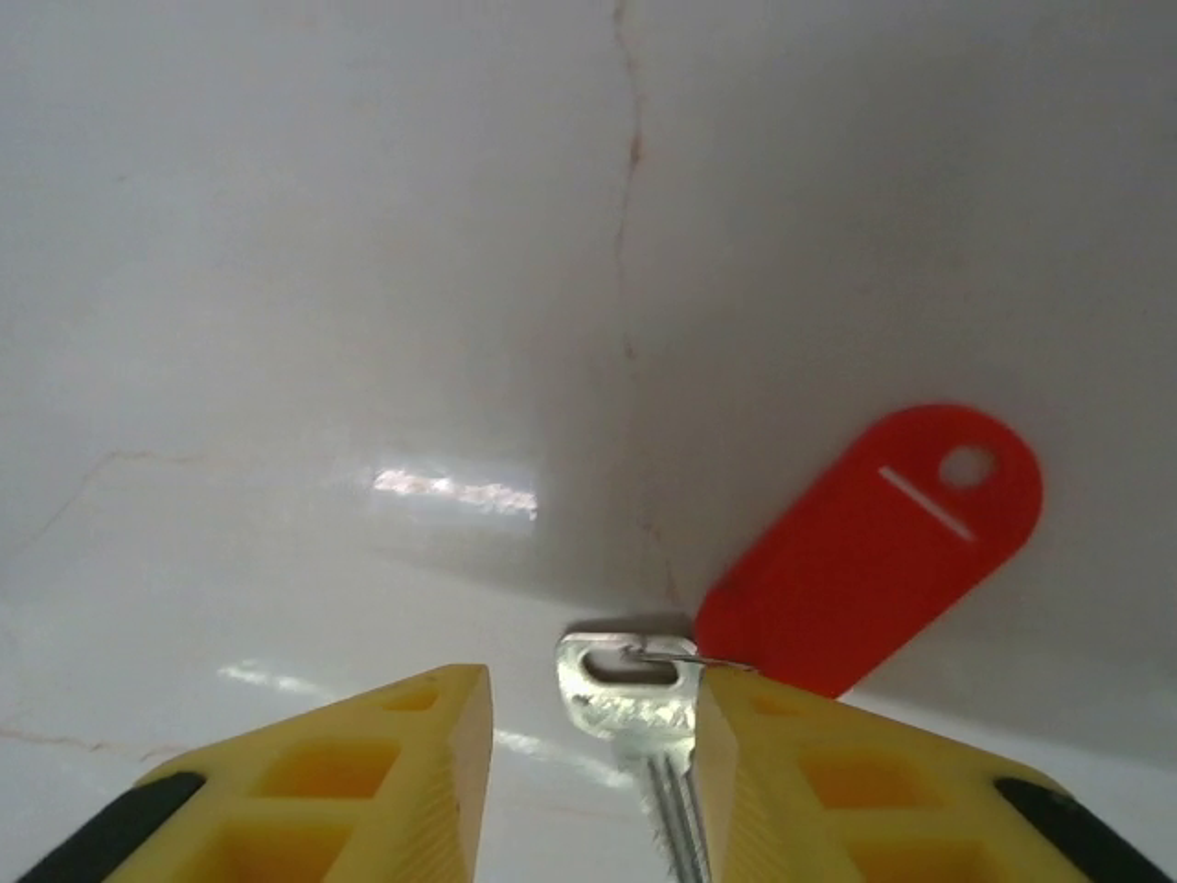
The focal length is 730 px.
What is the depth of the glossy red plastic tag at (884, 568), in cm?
8.7
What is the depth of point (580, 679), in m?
0.108
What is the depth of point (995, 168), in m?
0.071
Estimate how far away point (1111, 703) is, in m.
0.087
